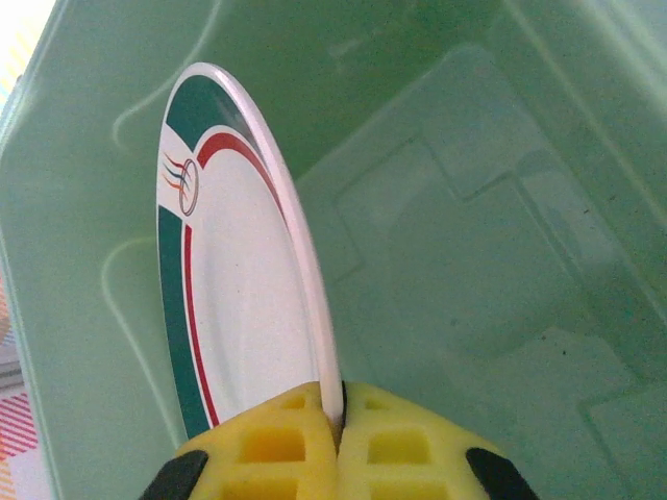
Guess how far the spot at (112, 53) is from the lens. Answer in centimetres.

around 19.2 centimetres

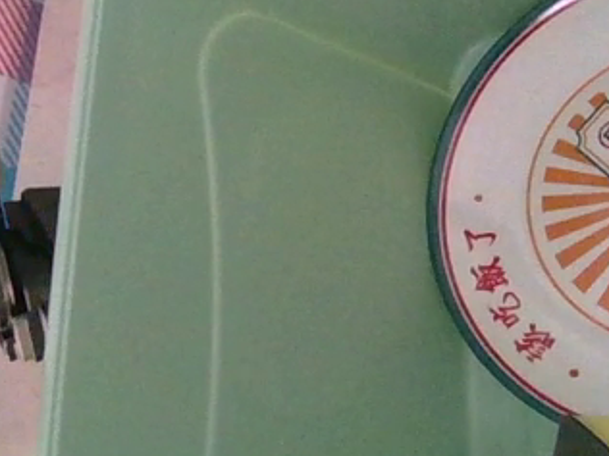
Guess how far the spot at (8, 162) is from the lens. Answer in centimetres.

around 71.8 centimetres

